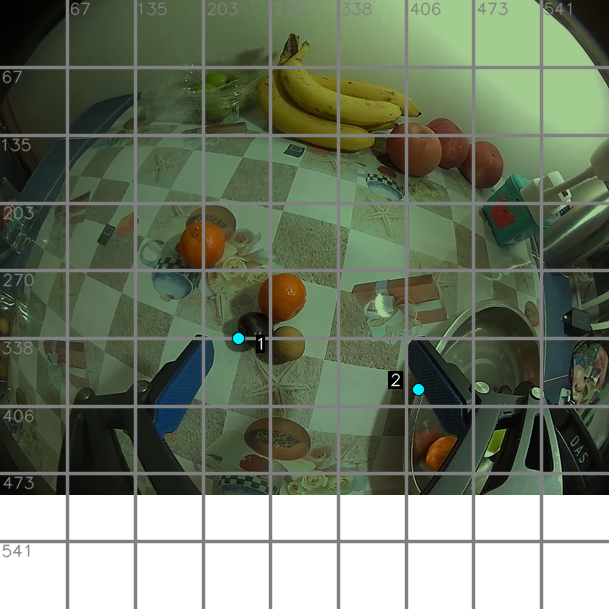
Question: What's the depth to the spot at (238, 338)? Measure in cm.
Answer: The depth is 18cm.

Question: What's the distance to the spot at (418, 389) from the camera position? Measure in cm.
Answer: Maybe 15cm.

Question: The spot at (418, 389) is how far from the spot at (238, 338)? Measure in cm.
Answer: Somewhere around 15cm.

